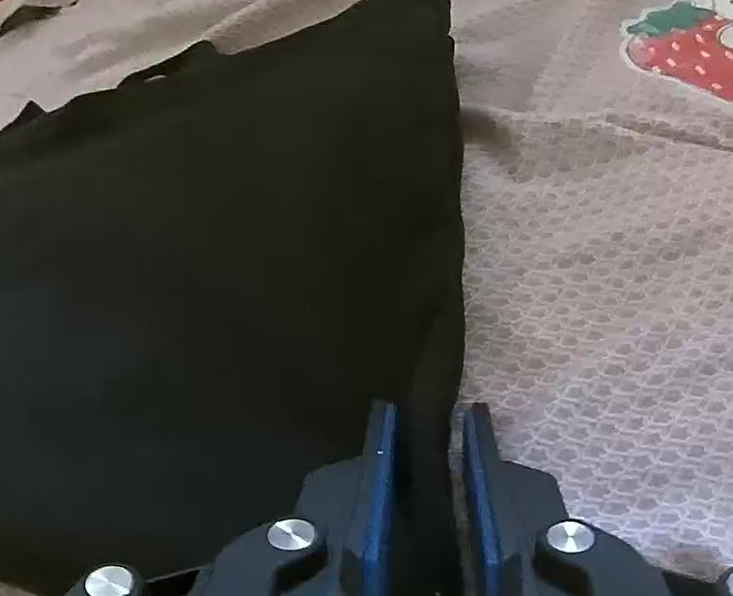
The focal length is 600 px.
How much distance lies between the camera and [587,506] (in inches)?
4.15

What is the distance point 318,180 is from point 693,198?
0.105 m

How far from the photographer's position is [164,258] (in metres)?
0.171

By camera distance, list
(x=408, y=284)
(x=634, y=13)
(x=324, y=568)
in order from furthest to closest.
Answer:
(x=634, y=13), (x=408, y=284), (x=324, y=568)

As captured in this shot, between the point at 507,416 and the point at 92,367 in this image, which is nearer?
the point at 507,416

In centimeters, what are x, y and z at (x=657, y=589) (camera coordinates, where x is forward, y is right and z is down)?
(6.3, 3.6, 3.8)

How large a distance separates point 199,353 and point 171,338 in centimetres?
1.1

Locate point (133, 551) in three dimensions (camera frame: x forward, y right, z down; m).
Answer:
(0.123, -0.056, 0.060)

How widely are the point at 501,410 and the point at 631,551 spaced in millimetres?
58

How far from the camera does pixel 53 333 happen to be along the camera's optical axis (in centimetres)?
17.0

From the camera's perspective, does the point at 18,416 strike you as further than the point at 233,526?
Yes

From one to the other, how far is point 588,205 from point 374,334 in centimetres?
6.9

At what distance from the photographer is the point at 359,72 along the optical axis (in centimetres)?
18.5

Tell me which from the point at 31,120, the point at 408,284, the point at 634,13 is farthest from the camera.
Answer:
the point at 31,120

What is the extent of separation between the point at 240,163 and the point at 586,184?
106 millimetres

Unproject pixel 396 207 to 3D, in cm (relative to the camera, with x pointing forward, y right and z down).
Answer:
(15.3, 0.8, -2.4)

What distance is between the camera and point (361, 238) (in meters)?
0.151

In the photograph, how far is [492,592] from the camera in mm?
70

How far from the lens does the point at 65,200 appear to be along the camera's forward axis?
21.1 cm

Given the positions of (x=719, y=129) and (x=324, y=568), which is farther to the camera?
(x=719, y=129)

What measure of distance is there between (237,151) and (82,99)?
0.136 meters

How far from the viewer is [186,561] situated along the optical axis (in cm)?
11.8

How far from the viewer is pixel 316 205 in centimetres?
16.2
